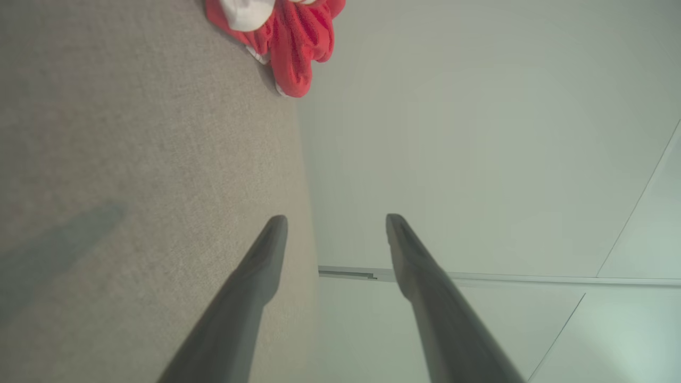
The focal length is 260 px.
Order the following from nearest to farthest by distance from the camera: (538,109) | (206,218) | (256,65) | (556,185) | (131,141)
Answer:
(131,141) < (206,218) < (256,65) < (538,109) < (556,185)

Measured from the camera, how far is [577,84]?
1.902ft

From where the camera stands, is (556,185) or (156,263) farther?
(556,185)

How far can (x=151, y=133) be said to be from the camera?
124 millimetres

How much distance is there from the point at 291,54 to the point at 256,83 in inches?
1.51

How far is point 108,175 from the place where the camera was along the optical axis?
105 millimetres

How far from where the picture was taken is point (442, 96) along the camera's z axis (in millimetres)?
641

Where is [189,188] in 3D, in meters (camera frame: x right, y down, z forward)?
(-0.087, -0.008, 0.149)

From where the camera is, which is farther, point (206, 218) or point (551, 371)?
point (551, 371)

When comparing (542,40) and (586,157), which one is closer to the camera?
(542,40)

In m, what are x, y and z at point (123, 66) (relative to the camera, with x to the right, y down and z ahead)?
(-0.094, -0.059, 0.109)

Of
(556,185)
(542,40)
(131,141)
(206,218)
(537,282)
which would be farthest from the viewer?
(537,282)

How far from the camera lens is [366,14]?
0.582m

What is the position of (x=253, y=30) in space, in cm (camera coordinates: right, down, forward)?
(-6.2, -12.1, 18.1)

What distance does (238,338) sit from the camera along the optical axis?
0.062 m

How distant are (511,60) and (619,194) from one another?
497mm

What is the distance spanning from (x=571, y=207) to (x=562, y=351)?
27.12 inches

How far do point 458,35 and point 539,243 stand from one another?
2.154ft

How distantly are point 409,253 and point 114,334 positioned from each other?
0.131 metres

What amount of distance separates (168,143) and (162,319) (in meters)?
0.092

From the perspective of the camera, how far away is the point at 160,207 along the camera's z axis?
0.429ft

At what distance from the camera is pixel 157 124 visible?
5.00 inches

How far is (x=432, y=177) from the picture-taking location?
2.450 feet
